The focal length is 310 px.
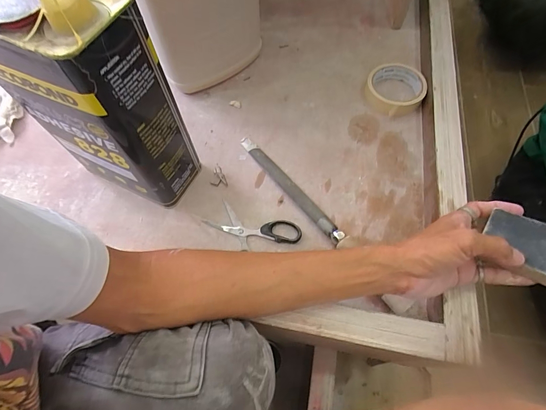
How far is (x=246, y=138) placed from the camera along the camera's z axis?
1.587ft

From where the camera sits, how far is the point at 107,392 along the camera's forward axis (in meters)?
0.257

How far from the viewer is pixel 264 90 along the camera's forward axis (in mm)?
540

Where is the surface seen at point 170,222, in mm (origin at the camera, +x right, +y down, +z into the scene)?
(-142, 24, 429)

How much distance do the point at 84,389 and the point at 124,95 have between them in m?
0.258

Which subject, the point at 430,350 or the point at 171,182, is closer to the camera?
the point at 430,350

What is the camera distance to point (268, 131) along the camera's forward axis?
496 mm

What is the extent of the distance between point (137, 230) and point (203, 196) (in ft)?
0.333

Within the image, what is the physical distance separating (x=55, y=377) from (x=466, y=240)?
394mm

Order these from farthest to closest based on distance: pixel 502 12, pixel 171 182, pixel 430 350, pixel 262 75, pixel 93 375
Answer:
pixel 502 12 → pixel 262 75 → pixel 171 182 → pixel 430 350 → pixel 93 375

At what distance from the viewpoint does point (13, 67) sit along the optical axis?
0.268 m

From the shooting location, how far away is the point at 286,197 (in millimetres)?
441

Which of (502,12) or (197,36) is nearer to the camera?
(197,36)

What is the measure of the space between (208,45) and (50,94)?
270mm

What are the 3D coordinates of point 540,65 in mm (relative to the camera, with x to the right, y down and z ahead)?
(944, -491, 1100)

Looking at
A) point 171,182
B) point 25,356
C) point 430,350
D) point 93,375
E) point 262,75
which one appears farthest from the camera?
point 262,75

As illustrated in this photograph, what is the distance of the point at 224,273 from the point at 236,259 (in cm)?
2.0

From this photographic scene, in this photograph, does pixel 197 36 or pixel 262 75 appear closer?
pixel 197 36

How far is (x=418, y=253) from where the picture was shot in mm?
290

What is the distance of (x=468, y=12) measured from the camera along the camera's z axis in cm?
125.7

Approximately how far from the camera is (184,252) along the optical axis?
0.304 meters

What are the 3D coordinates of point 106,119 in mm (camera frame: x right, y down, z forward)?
(-148, -75, 277)

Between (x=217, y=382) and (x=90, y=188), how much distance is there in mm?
353
